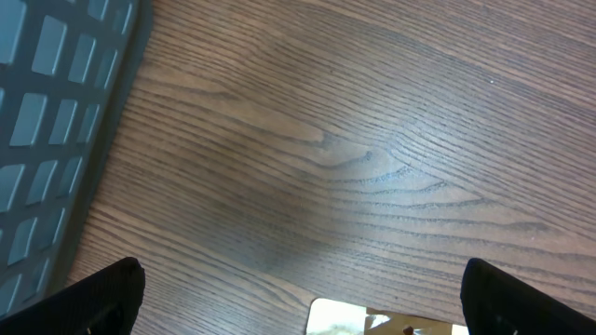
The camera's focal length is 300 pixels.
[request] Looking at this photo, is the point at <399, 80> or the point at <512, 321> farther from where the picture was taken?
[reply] The point at <399, 80>.
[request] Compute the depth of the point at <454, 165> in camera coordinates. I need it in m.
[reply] 0.235 m.
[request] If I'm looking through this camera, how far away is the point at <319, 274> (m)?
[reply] 0.244 m.
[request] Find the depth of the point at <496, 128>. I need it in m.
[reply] 0.232 m.
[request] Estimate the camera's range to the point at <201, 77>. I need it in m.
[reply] 0.238 m.
